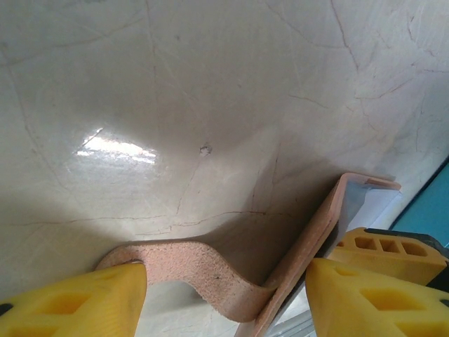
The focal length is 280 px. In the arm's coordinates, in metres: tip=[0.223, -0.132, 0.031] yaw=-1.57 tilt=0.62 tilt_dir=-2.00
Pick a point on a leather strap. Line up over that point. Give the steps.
Leather strap: at (200, 270)
Where the gripper would land: (199, 240)
Gap right in the picture ≈ -0.002 m
Gap up in the picture ≈ -0.014 m
Picture right, in the arm's axes = (cos(yaw), sin(yaw)) = (cos(-1.57), sin(-1.57)) = (0.001, -1.000)
Picture up, in the arm's axes = (-sin(yaw), cos(yaw)) = (1.000, 0.001)
Move = gap right · picture right + gap up · picture up = -0.002 · (0.001, -1.000) + (-0.014) · (1.000, 0.001) = (-0.014, 0.002) m
Target = tip + move = (0.223, -0.132) + (-0.014, 0.002) = (0.209, -0.130) m
Distance to move = √((-0.014)² + 0.002²) = 0.014 m
Lined up already (within 0.02 m)? 0.014 < 0.02, so yes
